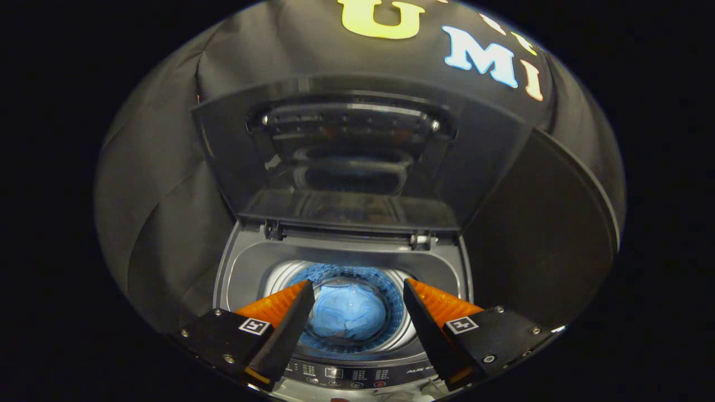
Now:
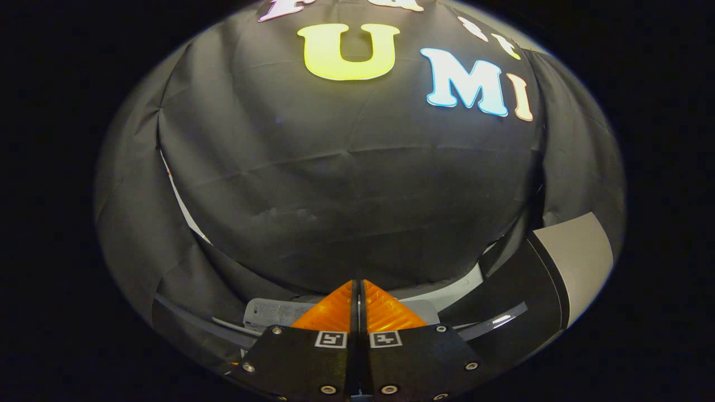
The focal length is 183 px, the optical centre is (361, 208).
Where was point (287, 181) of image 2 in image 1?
hidden
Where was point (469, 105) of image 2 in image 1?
[482, 71]
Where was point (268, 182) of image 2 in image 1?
hidden
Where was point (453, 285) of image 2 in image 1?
hidden
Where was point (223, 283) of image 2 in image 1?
[225, 208]
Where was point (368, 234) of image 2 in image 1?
hidden
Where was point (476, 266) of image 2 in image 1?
hidden
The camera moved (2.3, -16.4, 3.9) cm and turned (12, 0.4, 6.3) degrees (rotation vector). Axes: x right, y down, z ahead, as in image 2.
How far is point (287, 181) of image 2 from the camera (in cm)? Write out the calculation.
Match in image 1: hidden, so can't triangulate
Depth: about 53.0 cm
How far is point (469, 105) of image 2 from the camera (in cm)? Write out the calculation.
Match in image 1: (482, 71)
Lens distortion: too large to triangulate
Depth: about 48.2 cm
